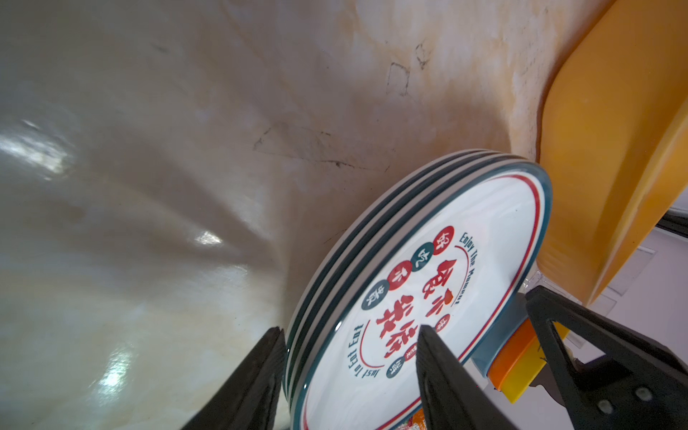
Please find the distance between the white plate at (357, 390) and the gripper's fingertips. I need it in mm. about 78 mm
